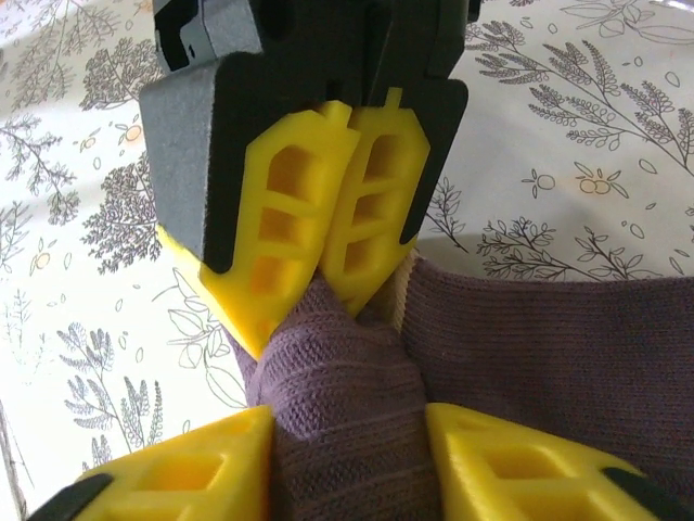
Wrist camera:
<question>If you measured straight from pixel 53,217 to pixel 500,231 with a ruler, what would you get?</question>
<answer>About 19.8 cm.</answer>
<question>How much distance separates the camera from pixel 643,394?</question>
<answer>About 10.4 cm.</answer>
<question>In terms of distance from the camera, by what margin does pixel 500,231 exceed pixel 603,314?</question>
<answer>About 3.3 cm.</answer>
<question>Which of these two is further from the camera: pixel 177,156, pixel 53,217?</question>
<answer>Pixel 53,217.</answer>
